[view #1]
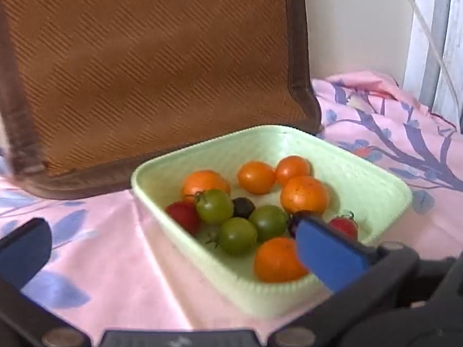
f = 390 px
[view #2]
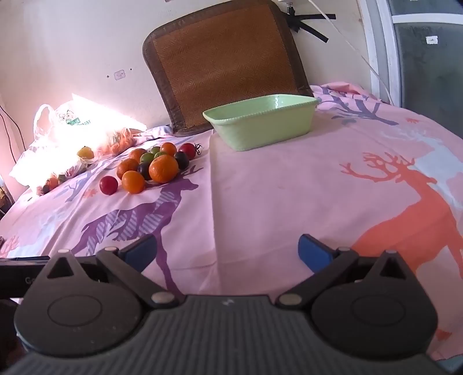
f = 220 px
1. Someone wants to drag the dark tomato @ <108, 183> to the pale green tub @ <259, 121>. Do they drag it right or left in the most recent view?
Right.
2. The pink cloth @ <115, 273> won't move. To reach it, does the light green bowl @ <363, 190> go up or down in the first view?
Down.
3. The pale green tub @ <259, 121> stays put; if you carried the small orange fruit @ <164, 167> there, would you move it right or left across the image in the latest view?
Right.
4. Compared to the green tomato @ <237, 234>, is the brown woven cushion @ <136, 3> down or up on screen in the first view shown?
Up.
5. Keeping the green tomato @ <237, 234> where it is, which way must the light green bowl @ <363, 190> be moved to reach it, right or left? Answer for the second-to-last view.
Left.
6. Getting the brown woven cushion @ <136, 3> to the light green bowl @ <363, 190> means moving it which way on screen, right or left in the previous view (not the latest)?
Right.
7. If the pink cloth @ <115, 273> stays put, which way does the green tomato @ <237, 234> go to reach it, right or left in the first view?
Left.
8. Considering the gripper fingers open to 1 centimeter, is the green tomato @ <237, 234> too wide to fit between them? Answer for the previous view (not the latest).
Yes.
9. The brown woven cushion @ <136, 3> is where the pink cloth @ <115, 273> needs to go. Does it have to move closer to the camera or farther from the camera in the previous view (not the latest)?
Farther.
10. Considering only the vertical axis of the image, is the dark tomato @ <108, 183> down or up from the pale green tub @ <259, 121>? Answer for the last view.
Down.
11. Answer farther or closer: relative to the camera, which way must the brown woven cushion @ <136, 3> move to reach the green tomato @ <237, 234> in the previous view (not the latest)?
Closer.
